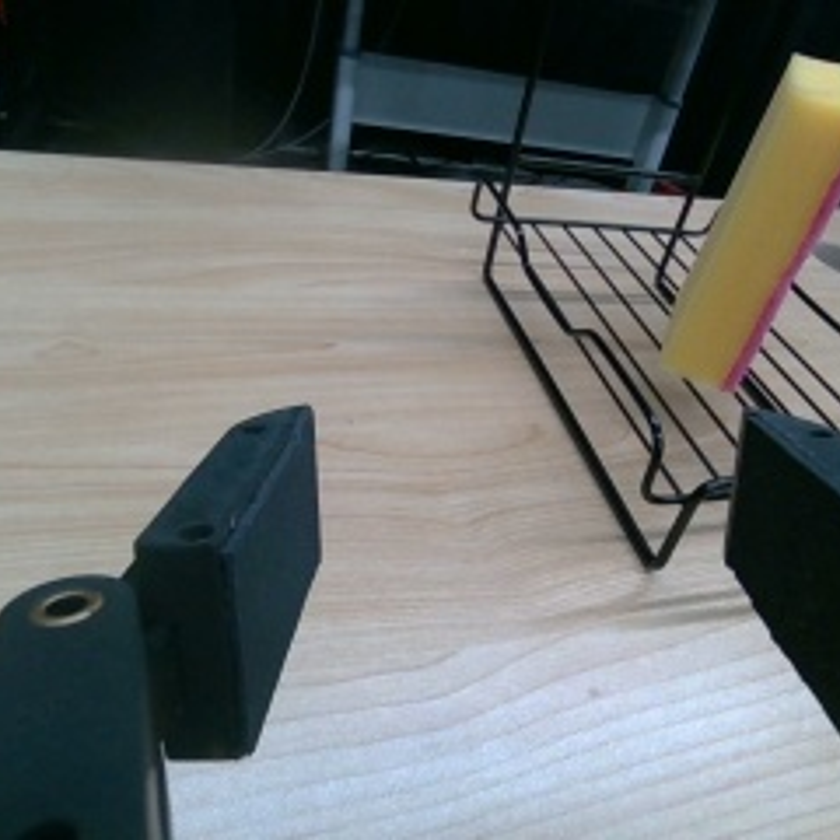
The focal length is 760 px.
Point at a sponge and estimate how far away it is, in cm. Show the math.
Position in the image: (824, 117)
Edge pixels: (726, 198), (813, 242)
Span in the image = √((813 − 726)² + (242 − 198)²) = 97 px
Physical span ≈ 3.2 cm
Depth = focal length × physical span / span in the image = 760 × 3.2 / 97 = 25.1 cm
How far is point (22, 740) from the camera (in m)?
0.052
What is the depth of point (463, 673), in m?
0.218
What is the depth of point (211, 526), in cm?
7.2
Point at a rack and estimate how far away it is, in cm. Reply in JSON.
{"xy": [582, 274], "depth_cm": 41.9}
